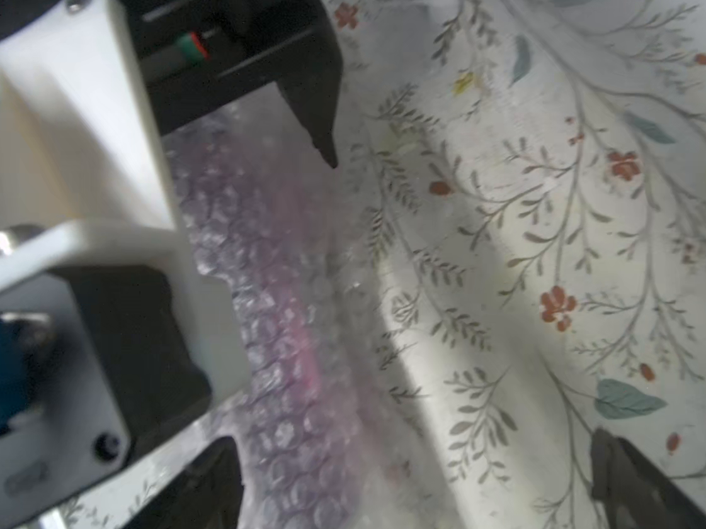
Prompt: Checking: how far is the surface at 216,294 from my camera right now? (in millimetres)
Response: approx. 109 millimeters

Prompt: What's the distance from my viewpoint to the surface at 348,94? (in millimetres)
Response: approx. 221 millimeters

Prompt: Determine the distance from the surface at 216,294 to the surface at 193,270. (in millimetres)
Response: approx. 9 millimeters

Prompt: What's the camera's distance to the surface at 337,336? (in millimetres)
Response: approx. 216 millimeters

